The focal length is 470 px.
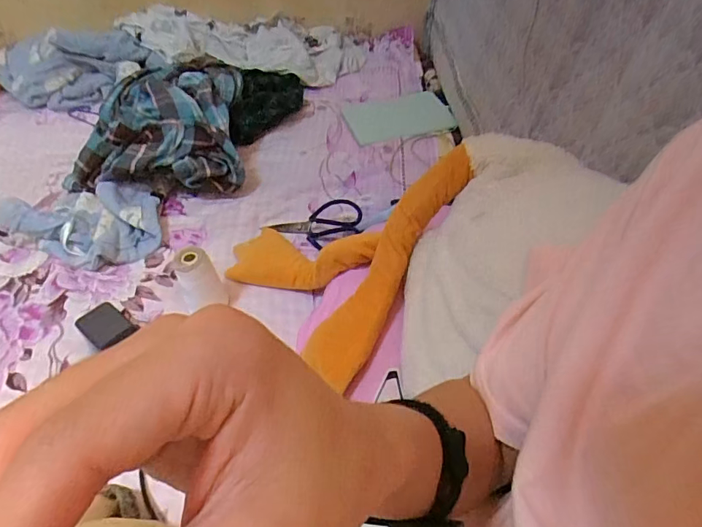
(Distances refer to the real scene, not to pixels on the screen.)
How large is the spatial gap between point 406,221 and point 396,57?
39.48 inches

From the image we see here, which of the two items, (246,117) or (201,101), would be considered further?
(246,117)

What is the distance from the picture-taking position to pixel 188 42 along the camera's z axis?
1.229 metres

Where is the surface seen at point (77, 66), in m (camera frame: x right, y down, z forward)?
(-0.680, -0.490, 1.158)

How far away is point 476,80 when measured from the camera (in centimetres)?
104.8

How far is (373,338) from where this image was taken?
551 millimetres

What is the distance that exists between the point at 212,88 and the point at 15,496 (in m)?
0.998

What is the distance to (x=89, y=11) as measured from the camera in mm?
1318

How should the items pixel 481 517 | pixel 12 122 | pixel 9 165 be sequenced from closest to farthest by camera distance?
pixel 481 517, pixel 9 165, pixel 12 122

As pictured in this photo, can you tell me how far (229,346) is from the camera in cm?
11.7

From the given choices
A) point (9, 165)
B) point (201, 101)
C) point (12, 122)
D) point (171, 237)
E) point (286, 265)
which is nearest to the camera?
point (286, 265)

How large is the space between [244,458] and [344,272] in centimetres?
54.0

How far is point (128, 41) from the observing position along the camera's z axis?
3.917ft

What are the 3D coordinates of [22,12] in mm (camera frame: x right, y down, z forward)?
(-904, -693, 1282)

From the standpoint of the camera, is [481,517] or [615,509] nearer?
[615,509]

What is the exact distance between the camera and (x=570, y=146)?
0.640 meters

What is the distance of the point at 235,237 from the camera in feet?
2.845

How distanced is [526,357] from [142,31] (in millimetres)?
1256

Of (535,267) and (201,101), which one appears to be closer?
(535,267)

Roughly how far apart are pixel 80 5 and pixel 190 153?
2.501 feet

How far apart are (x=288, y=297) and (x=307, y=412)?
0.607 metres

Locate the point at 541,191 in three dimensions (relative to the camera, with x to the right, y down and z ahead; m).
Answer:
(0.180, -0.068, 0.441)

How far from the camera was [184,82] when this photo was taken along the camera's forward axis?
950mm
